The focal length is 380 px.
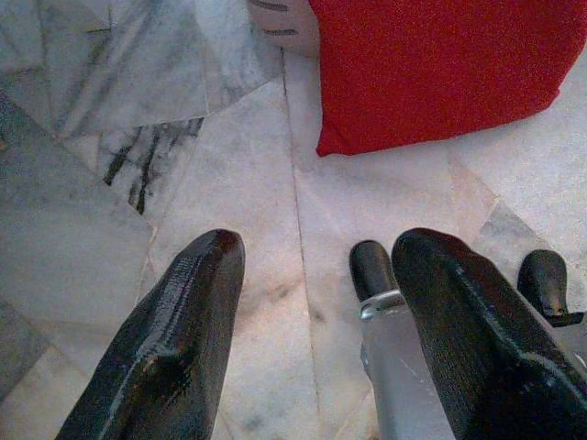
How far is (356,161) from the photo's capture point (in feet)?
2.105

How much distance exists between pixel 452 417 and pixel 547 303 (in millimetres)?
642

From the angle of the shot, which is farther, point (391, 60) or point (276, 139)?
point (276, 139)

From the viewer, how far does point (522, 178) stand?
2.046ft

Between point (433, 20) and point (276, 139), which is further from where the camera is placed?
point (276, 139)

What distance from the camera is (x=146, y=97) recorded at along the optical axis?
2.209ft

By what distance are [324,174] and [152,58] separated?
1.262 feet

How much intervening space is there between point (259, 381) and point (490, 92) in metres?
0.591

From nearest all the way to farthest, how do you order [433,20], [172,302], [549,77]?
[172,302] < [433,20] < [549,77]

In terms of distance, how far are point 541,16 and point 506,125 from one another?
0.762 ft

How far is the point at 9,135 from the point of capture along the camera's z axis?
26.92 inches

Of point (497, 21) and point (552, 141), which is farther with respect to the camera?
point (552, 141)

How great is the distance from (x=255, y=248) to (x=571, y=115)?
58.9cm

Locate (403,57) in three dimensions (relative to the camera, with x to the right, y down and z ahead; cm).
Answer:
(13.3, -20.3, 46.2)

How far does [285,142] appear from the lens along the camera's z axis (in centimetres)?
65.2

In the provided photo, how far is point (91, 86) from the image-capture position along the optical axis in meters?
0.680

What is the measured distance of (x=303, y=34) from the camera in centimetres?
56.3

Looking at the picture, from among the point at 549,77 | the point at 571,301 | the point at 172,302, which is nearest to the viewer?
the point at 172,302

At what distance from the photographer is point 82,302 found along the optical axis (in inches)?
26.41

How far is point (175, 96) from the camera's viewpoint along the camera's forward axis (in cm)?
67.0

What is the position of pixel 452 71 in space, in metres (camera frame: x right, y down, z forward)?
(0.204, -0.192, 0.481)

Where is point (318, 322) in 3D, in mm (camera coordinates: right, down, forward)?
(37, 182, 639)

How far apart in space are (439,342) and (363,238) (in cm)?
56.5
